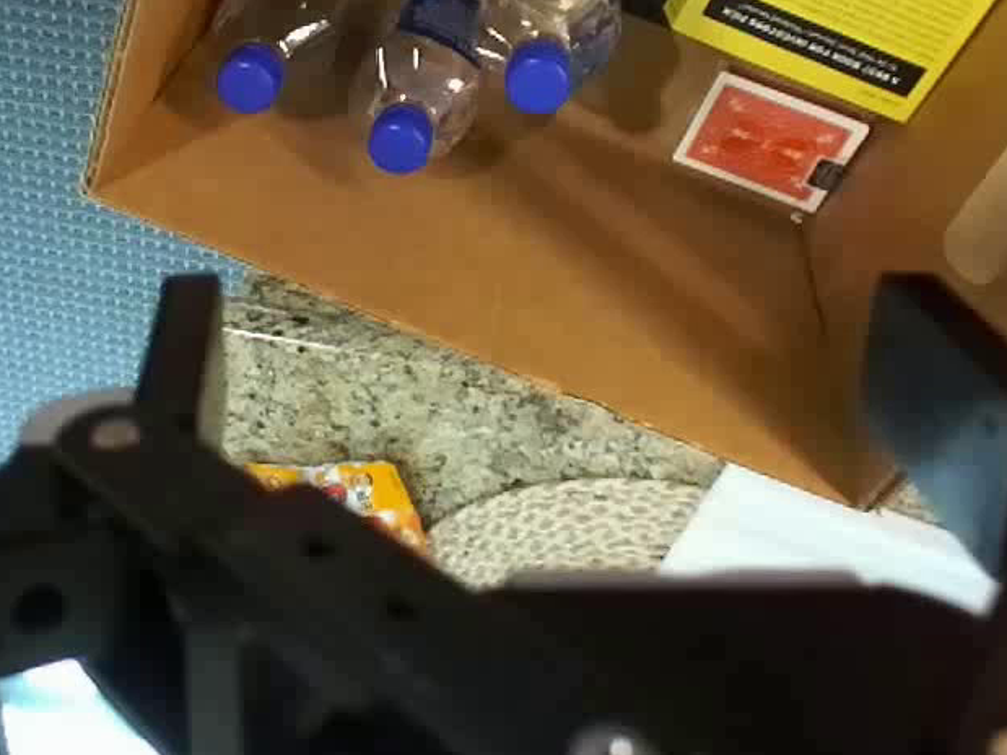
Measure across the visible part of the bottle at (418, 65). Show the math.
Real size ≈ 5.7 cm
Opposite edges: (368, 64), (479, 68)
Apparent size = √((479 − 368)² + (68 − 64)²) = 111 px
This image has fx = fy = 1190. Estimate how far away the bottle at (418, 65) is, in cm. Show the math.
Distance from the camera = focal length × real size ÷ apparent size = 1190 × 5.7 ÷ 111 = 61.1 cm
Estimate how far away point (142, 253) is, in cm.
199.4
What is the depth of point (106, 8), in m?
1.752
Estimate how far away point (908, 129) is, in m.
0.649
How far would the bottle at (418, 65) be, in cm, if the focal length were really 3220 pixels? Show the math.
Distance from the camera = focal length × real size ÷ apparent size = 3220 × 5.7 ÷ 111 = 165.4 cm
